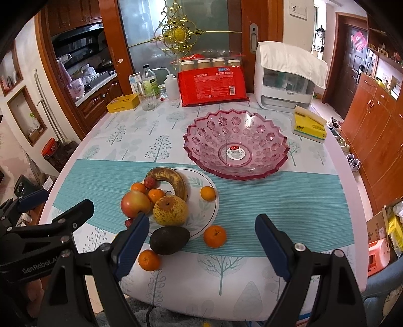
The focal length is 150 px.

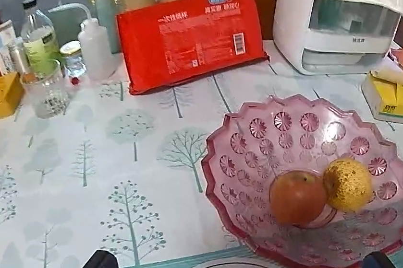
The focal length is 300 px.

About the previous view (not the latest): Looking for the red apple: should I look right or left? Left.
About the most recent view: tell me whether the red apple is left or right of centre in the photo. Right.
